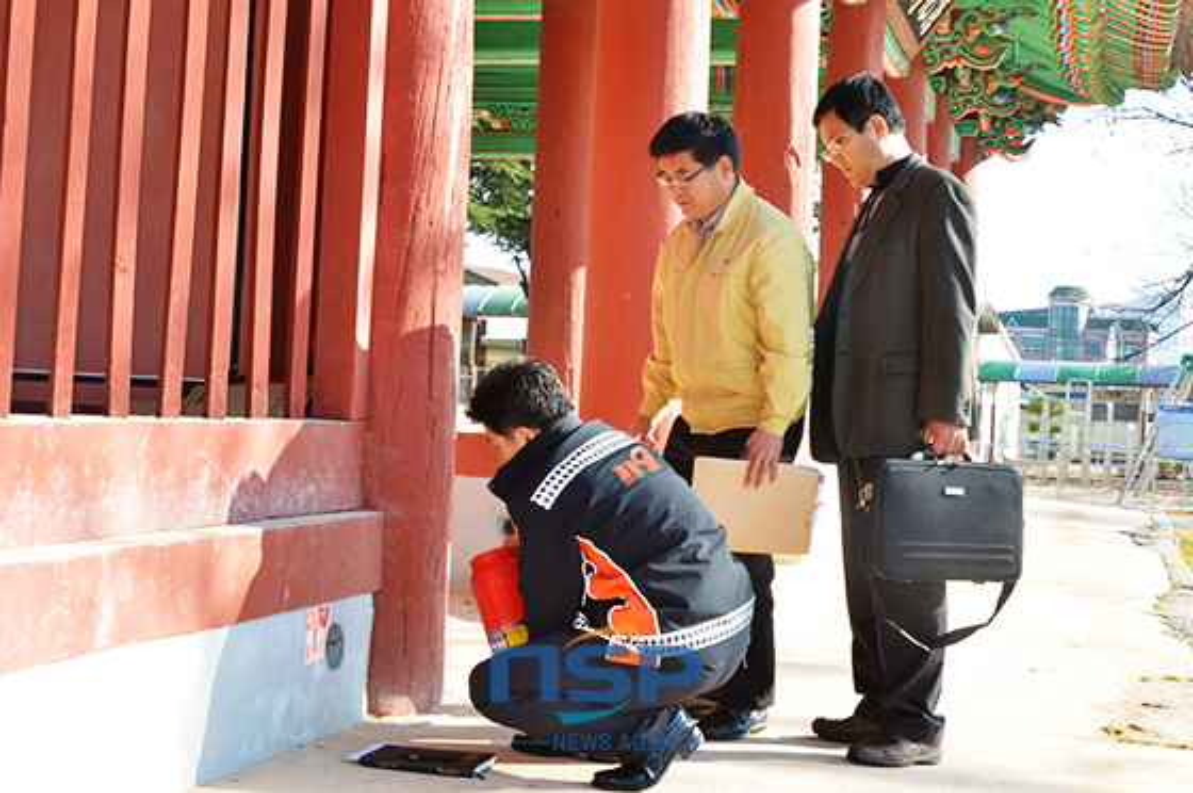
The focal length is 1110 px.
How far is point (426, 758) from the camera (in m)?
2.676
